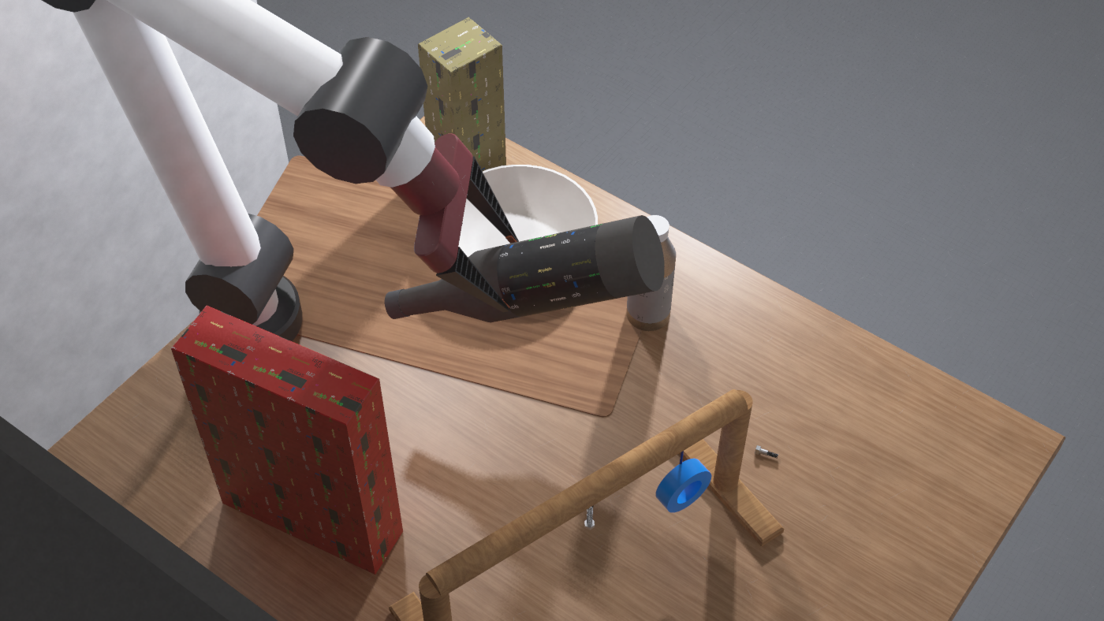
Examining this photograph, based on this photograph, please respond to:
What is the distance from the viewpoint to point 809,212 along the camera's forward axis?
2.975 metres

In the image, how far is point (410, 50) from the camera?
3.272 metres

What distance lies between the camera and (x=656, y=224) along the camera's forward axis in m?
1.643

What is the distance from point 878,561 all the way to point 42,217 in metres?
1.164

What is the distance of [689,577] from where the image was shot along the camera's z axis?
155.3 cm

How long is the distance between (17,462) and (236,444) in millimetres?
376

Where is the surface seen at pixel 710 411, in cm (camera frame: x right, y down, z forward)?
(15.6, 9.9, 146.8)

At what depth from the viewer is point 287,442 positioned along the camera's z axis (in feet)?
4.657

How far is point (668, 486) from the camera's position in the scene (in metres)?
1.503

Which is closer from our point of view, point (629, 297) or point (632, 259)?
point (632, 259)

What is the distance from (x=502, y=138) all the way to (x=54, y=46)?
56.5 centimetres

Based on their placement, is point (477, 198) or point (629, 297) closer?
point (477, 198)

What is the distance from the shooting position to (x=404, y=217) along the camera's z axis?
186.2 cm

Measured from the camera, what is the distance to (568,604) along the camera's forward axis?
1.533 metres

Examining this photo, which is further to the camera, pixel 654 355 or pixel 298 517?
pixel 654 355

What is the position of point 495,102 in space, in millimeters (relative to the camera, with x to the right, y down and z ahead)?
(-68, -252, 1811)

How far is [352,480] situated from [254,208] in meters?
1.049

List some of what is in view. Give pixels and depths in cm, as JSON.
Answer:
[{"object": "bottle", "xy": [550, 273], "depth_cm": 147.4}]
